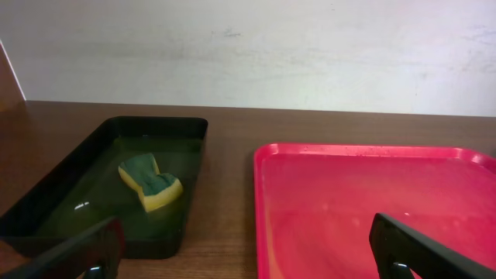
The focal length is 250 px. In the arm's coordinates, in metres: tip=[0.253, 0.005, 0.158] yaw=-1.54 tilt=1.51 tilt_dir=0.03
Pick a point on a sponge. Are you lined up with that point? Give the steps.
Sponge: pixel (157, 186)
Where the gripper would land if it went straight down: below the image
Error right in the image ≈ -0.109 m
Error up in the image ≈ 0.182 m
Image right, in the arm's axes = (cos(yaw), sin(yaw)) = (cos(-1.54), sin(-1.54)) = (0.031, -1.000)
Image up, in the arm's axes = (-sin(yaw), cos(yaw)) = (1.000, 0.031)
Move = error right · image right + error up · image up = -0.109 · (0.031, -1.000) + 0.182 · (1.000, 0.031) = (0.179, 0.115) m
Goal = tip + move = (0.253, 0.005) + (0.179, 0.115) = (0.432, 0.120) m
Length of the move = √(0.179² + 0.115²) = 0.213 m
Lined up (within 0.02 m)? 0.213 ≥ 0.02, so no
